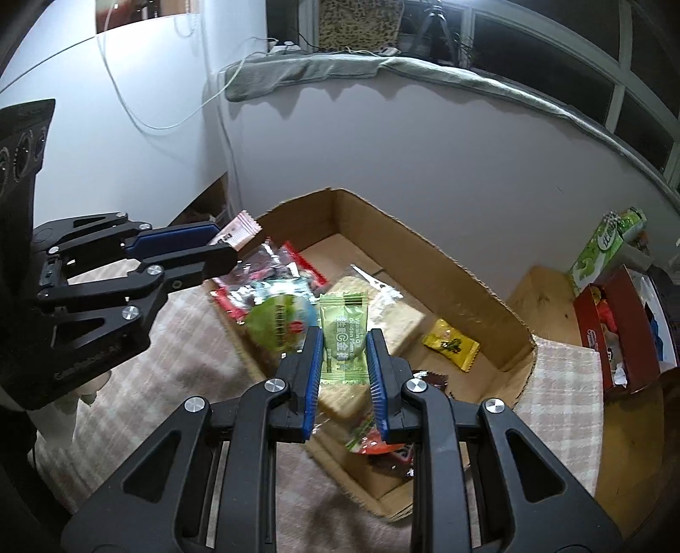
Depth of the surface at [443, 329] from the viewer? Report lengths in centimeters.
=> The camera is 21.1 centimeters from the surface at [443, 329].
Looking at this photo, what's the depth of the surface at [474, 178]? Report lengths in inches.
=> Approximately 20.4 inches.
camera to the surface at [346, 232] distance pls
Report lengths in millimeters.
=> 301 millimeters.
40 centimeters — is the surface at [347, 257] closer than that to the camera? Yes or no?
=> Yes
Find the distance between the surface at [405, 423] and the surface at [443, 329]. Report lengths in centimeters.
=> Straight line: 16.1 centimeters.
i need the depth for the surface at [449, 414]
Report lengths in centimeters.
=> Maybe 6.2 centimeters.
